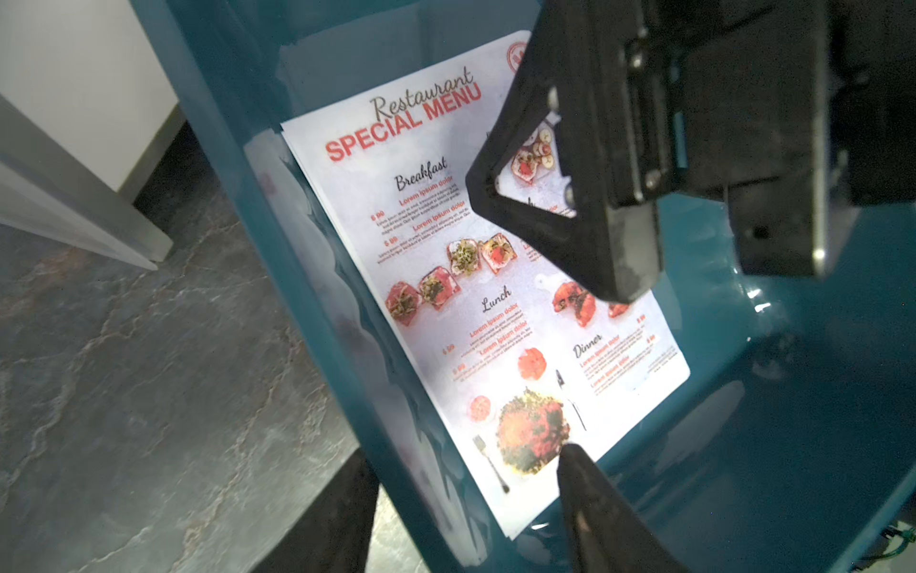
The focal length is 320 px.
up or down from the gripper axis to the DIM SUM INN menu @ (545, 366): down
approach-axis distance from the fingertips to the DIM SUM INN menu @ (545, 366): 7.0 centimetres
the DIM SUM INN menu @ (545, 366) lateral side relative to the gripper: right
